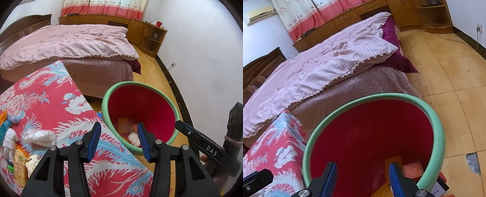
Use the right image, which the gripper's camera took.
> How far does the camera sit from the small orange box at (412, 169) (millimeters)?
331
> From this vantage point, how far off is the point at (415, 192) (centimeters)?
6.9
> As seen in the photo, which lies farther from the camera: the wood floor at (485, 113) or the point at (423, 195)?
wood floor at (485, 113)
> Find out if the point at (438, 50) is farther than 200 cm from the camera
no
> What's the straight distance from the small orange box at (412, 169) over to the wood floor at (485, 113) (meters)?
0.705
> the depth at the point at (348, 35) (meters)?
1.309
